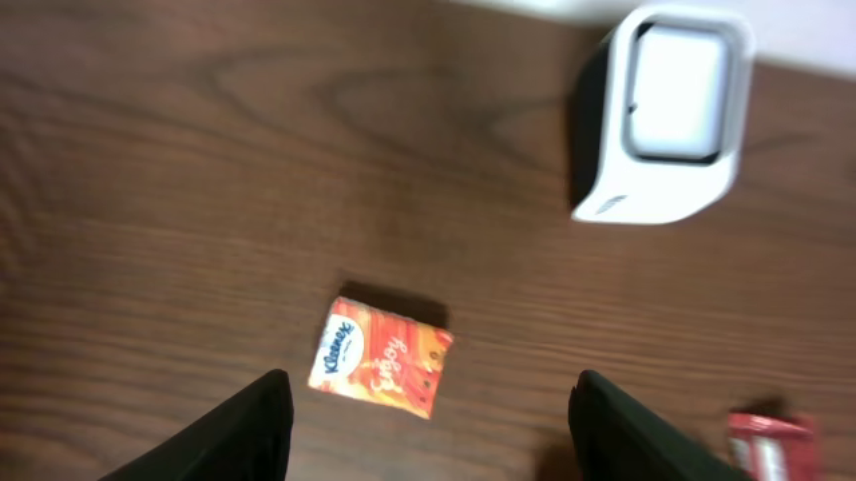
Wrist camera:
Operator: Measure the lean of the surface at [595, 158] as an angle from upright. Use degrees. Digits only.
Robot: 7
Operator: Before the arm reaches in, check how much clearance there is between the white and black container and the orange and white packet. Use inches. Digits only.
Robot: 4.7
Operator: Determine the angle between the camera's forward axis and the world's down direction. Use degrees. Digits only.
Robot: 13
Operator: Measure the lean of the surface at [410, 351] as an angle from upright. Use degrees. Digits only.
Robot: 76
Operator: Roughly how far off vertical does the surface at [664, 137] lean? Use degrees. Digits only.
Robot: 72
